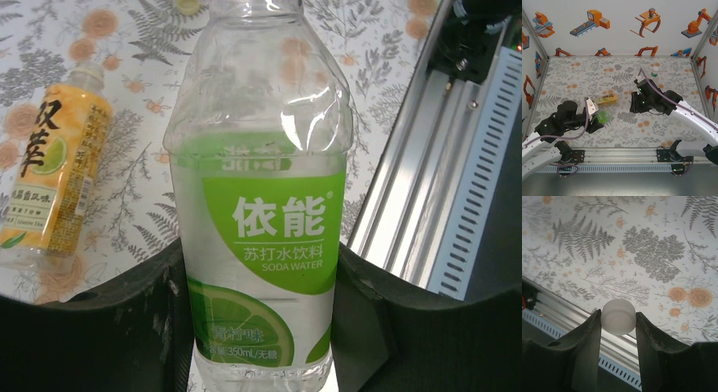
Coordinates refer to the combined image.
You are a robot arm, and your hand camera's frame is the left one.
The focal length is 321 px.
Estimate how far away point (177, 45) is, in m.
0.382
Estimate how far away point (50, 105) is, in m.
0.292
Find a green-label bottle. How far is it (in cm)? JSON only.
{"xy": [259, 162], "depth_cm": 8.3}
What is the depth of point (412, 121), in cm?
37.4
